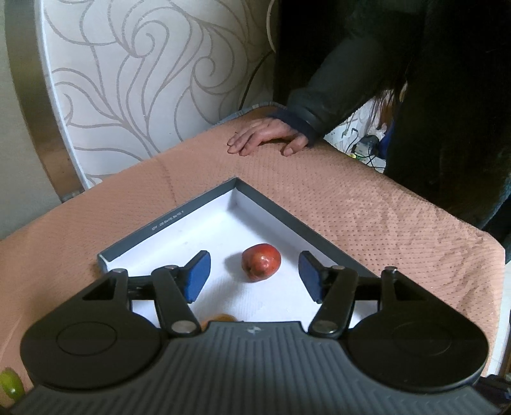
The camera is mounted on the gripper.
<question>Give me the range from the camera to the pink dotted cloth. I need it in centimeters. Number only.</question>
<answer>29.8</answer>
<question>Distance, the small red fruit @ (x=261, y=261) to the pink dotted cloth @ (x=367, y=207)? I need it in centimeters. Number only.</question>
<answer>17.9</answer>
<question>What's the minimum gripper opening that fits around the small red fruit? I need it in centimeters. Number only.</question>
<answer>3.6</answer>
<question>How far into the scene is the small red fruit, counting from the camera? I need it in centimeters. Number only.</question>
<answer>20.2</answer>
